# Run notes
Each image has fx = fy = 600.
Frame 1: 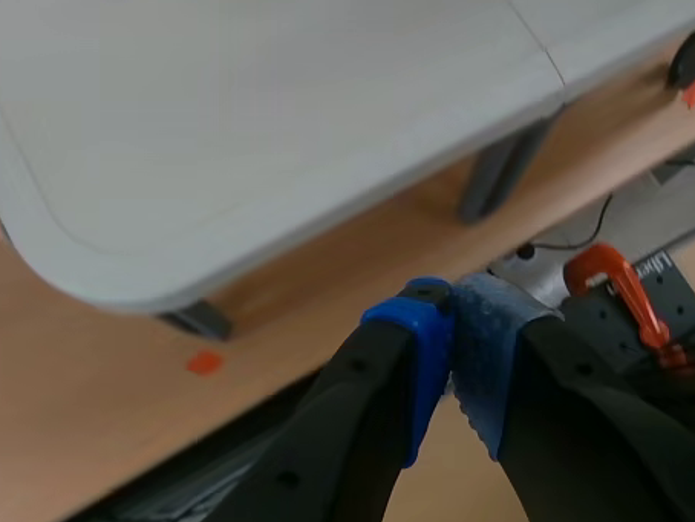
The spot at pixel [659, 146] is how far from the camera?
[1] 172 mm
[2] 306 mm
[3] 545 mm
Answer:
[3] 545 mm
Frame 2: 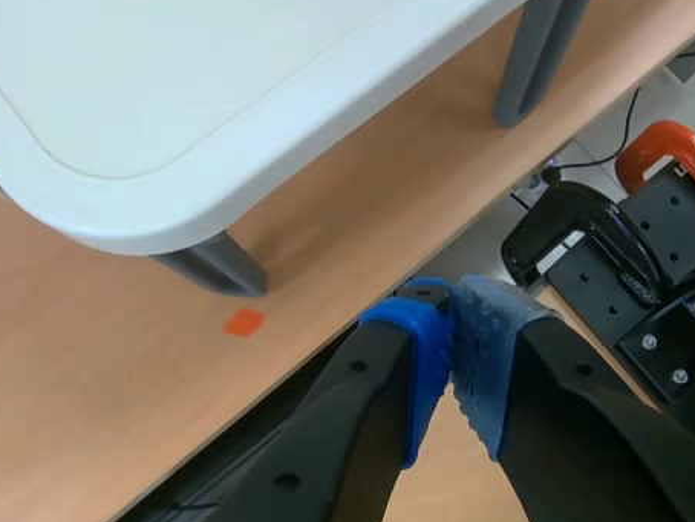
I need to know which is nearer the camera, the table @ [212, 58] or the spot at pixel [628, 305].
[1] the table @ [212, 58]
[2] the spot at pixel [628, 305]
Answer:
[1] the table @ [212, 58]
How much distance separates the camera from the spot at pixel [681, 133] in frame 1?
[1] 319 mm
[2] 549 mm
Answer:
[2] 549 mm
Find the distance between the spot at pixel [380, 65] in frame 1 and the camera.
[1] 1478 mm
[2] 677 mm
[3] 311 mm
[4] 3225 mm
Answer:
[3] 311 mm
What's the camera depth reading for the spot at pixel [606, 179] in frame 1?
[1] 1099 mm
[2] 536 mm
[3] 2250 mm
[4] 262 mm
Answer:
[2] 536 mm
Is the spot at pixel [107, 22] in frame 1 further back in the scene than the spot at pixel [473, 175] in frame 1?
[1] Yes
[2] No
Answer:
[2] No
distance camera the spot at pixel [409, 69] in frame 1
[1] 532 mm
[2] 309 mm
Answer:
[2] 309 mm
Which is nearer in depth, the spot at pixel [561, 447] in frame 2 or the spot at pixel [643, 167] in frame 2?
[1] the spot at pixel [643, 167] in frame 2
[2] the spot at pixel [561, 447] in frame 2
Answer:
[2] the spot at pixel [561, 447] in frame 2
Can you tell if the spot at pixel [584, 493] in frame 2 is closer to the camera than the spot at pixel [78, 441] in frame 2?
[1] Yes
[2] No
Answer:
[1] Yes
